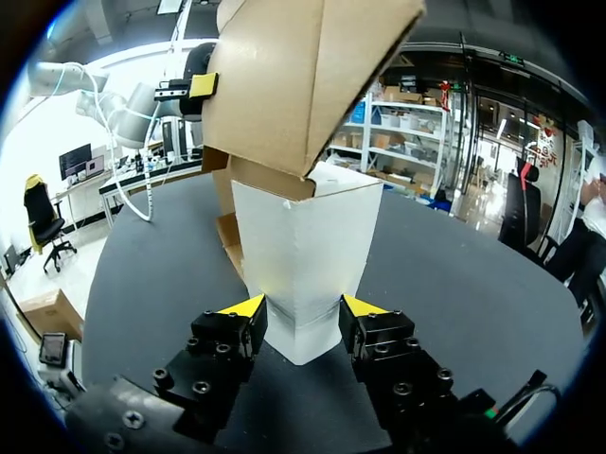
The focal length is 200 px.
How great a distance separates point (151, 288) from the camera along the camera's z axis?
0.178m

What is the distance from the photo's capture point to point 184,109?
7.81 inches

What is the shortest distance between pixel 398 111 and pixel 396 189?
1193 mm

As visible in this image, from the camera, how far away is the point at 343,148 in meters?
3.086

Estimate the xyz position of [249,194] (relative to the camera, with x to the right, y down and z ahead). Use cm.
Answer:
(-2.4, -1.4, 8.5)

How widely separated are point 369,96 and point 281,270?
3129 millimetres

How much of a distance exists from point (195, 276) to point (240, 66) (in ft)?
0.719

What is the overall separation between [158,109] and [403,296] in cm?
46.7

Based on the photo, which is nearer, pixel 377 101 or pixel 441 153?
pixel 441 153

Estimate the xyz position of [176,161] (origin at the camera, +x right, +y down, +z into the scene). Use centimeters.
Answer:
(-87.0, -44.7, 109.9)

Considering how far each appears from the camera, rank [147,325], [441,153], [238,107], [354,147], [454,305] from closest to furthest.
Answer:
[238,107], [147,325], [454,305], [441,153], [354,147]

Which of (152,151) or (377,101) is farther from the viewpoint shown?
(377,101)

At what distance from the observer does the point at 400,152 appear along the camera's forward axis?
2357 mm

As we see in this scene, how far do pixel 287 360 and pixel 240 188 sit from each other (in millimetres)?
131

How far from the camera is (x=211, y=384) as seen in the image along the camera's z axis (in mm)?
44

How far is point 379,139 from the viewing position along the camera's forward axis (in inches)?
101.72

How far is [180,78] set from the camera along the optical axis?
164 millimetres

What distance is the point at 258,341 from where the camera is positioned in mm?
86

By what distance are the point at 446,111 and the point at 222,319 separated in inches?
103.64

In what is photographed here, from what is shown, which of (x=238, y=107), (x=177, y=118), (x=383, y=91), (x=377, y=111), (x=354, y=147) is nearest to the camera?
(x=238, y=107)

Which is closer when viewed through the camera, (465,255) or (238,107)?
(238,107)

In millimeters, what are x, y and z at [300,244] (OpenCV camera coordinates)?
(-2, 6, 72)

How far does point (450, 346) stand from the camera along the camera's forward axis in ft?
0.410
